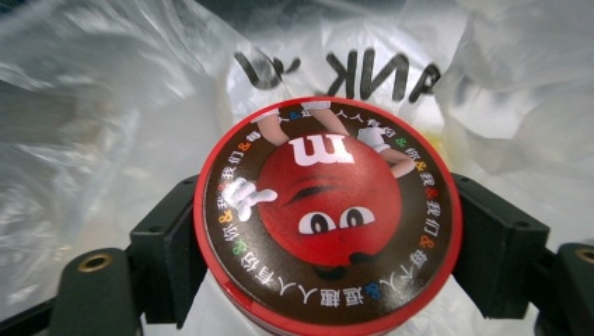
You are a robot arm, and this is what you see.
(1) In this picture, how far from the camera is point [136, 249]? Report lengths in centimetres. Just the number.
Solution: 6.1
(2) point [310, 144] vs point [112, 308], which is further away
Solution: point [310, 144]
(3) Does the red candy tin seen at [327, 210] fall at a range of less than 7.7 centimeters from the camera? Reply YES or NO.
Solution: YES
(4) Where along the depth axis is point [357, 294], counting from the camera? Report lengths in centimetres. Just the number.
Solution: 5.4
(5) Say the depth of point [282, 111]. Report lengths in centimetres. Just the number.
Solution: 7.6
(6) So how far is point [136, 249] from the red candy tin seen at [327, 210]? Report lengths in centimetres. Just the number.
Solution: 3.9
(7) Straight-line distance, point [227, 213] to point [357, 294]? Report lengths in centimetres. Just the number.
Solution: 2.9
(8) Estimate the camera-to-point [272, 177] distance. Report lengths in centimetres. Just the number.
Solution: 6.5
